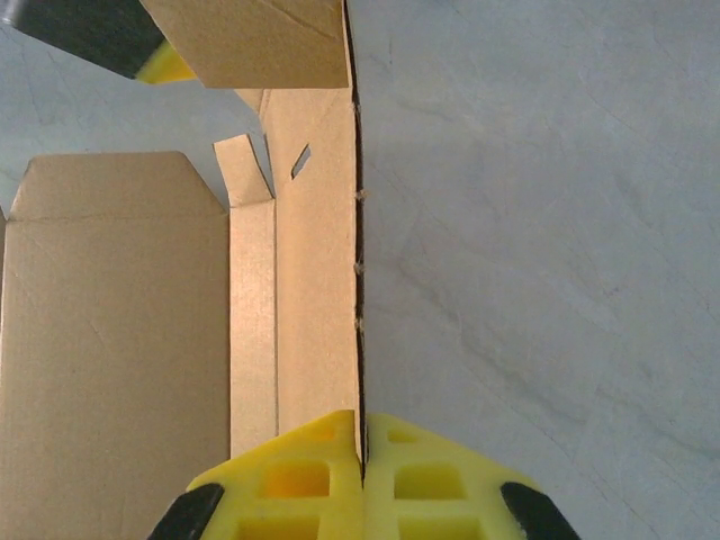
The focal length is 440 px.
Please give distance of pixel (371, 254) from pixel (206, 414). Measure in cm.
Approx. 14.2 cm.
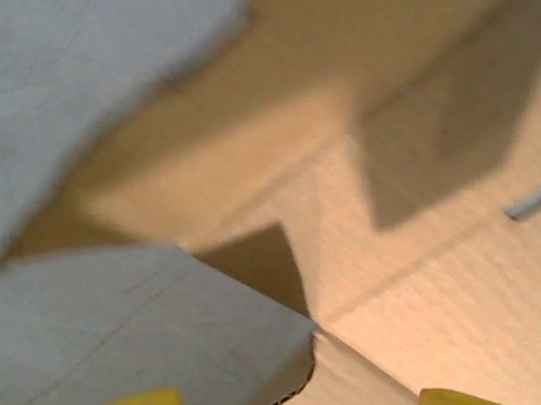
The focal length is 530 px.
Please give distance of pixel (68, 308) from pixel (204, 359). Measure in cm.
Approx. 4.7 cm.
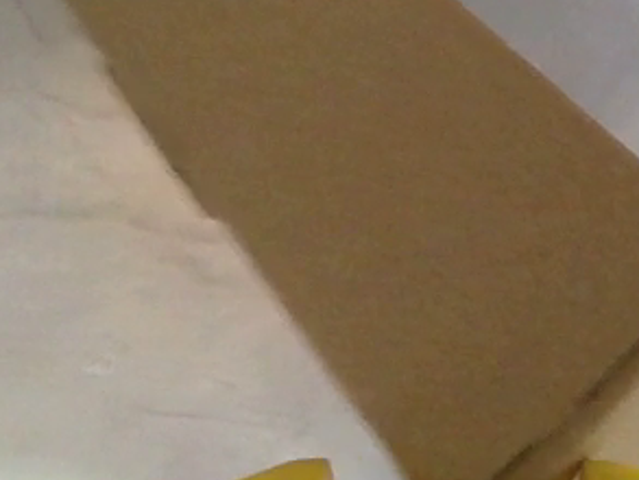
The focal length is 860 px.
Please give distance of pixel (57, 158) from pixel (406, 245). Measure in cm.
Approx. 12.9 cm.
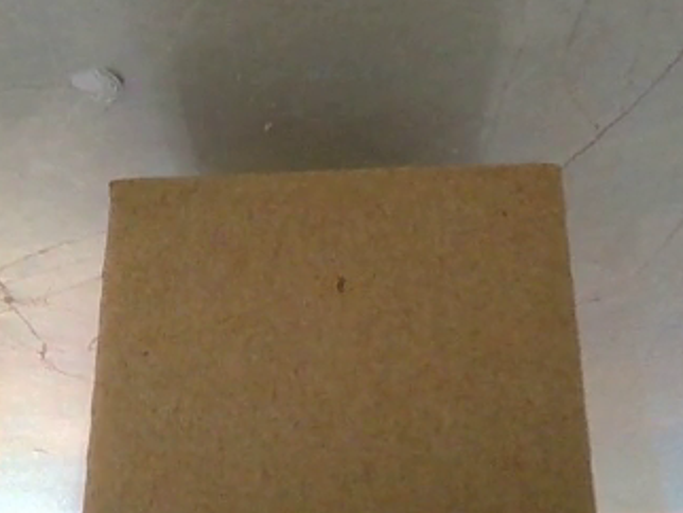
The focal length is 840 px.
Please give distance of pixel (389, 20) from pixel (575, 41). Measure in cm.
Approx. 1.8 cm.
